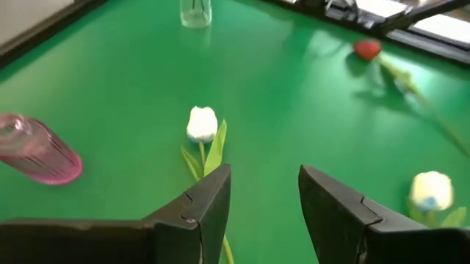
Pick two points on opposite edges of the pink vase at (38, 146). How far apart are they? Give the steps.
Physical size ≈ 4.4 cm
Edges: (23, 172), (49, 129)
Apparent size = sqrt((49 - 23)^2 + (172 - 129)^2) = 50 px
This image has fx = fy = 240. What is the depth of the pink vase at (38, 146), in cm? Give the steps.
Depth = focal length * physical size / apparent size = 240 * 4.4 / 50 = 21.1 cm
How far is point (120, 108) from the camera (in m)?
0.325
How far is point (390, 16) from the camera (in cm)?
45.7
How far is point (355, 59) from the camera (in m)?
0.437
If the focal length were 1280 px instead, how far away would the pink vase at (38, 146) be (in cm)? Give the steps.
Depth = focal length * physical size / apparent size = 1280 * 4.4 / 50 = 112.6 cm
